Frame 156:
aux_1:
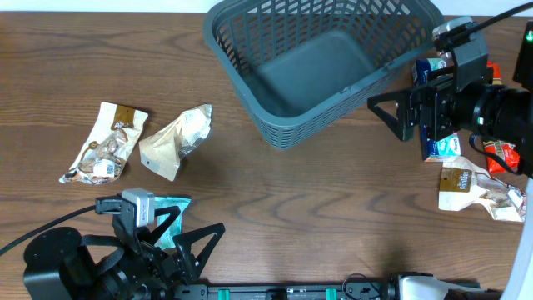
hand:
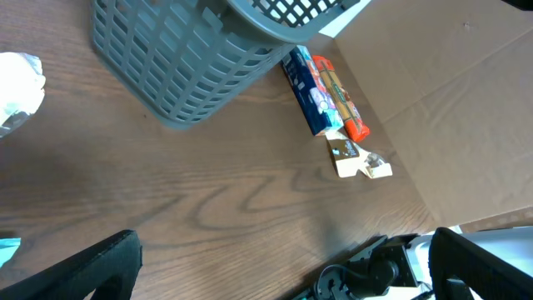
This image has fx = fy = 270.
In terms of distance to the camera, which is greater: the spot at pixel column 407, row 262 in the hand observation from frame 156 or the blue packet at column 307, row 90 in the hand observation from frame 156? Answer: The blue packet at column 307, row 90 in the hand observation from frame 156, by depth.
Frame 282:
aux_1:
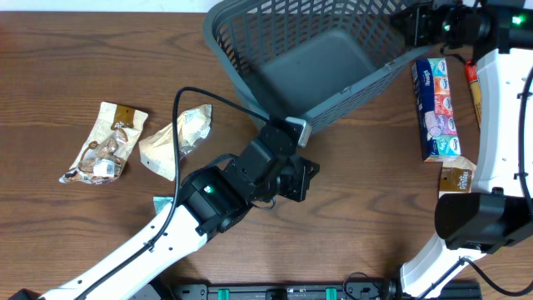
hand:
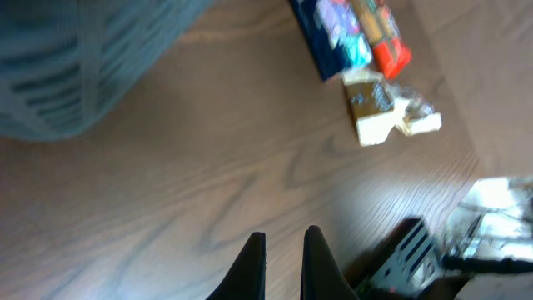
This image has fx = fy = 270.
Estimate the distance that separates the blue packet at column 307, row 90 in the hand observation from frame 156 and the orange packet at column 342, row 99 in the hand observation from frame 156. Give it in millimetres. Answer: Roughly 176 mm in a straight line.
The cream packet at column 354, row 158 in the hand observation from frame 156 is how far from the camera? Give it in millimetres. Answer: Looks like 685 mm.
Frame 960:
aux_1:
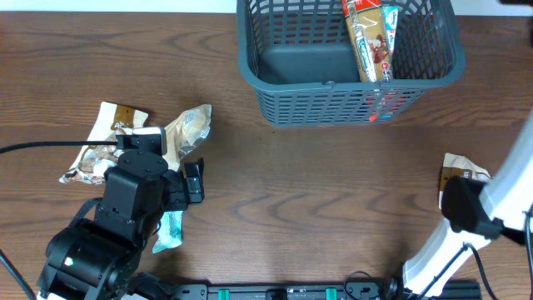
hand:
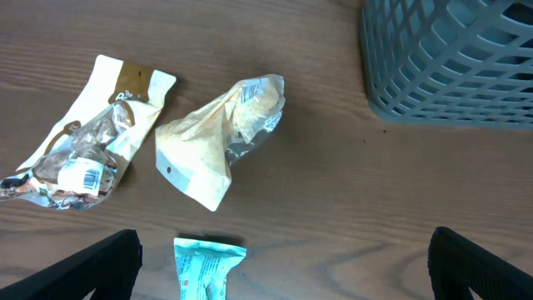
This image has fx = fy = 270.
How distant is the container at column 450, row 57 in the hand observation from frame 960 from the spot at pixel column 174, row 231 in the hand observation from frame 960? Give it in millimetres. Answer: approx 352 mm
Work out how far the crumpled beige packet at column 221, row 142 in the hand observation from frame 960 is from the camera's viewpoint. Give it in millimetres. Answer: 319 mm or so.
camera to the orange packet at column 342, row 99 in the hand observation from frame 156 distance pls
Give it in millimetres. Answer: Approximately 826 mm.
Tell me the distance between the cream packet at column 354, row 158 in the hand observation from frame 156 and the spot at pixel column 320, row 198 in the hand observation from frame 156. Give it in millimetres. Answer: Looks like 156 mm.
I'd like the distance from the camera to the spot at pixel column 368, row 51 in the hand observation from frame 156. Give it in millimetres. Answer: Roughly 1008 mm from the viewpoint.
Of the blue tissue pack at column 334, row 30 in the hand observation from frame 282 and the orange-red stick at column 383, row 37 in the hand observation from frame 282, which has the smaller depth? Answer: The blue tissue pack, by the look of it.
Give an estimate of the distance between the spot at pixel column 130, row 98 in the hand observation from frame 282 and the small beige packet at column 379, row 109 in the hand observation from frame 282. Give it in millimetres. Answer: Roughly 369 mm in a straight line.
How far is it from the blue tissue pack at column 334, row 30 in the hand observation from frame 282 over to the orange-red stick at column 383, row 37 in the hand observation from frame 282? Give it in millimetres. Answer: I get 178 mm.
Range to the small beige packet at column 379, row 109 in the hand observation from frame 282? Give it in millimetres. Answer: About 449 mm from the camera.
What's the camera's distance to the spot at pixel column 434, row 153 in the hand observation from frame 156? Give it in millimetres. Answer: Somewhere near 878 mm.
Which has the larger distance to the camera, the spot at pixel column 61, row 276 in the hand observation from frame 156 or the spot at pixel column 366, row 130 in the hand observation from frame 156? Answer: The spot at pixel column 366, row 130 in the hand observation from frame 156 is the more distant one.
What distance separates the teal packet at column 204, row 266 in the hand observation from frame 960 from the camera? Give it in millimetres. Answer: 286 mm or so.
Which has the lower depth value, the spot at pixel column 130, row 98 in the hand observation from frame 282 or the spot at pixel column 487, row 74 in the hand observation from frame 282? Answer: That's the spot at pixel column 130, row 98 in the hand observation from frame 282.
